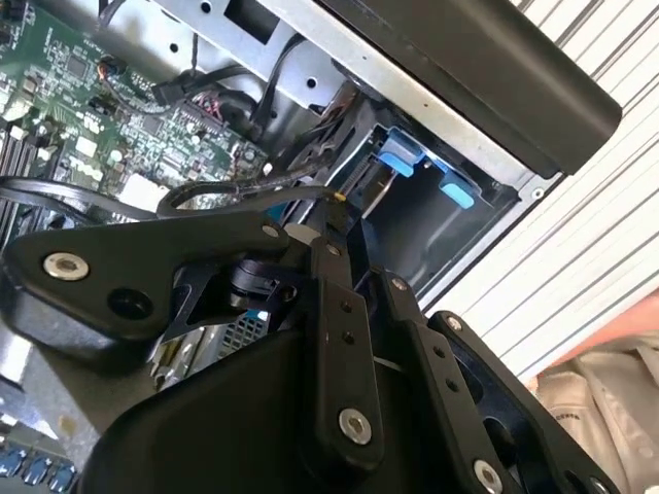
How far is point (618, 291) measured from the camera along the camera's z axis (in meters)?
0.400

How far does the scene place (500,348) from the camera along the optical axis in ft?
1.442

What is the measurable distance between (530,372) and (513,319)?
0.090 meters

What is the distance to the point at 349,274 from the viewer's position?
0.377 feet

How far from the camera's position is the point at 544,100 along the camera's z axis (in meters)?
0.147

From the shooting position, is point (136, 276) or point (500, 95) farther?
point (500, 95)

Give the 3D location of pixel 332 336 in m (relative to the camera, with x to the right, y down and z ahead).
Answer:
(0.001, 0.018, 0.080)

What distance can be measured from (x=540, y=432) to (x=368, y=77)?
0.119 metres

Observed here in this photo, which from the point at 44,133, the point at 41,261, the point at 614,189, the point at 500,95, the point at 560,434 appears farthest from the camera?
the point at 614,189

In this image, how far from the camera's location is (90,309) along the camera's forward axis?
0.205ft

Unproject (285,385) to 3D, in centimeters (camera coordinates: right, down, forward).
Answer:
(-0.8, 2.5, 7.4)

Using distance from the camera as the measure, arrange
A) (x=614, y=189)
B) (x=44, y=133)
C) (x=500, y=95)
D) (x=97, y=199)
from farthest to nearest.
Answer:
(x=614, y=189), (x=44, y=133), (x=97, y=199), (x=500, y=95)

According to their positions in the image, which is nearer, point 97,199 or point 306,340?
point 306,340

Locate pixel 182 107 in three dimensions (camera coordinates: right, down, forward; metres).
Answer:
(-0.104, -0.099, 0.291)

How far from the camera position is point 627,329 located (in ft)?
1.745

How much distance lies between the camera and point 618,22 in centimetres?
28.0

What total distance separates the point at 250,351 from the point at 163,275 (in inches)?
0.86

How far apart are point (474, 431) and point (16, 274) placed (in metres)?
0.080

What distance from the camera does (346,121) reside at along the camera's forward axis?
0.700 ft

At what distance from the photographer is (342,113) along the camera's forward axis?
0.723 ft

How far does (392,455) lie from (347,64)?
12.3 centimetres

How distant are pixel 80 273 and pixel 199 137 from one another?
257mm

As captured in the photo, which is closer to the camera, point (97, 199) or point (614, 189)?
point (97, 199)
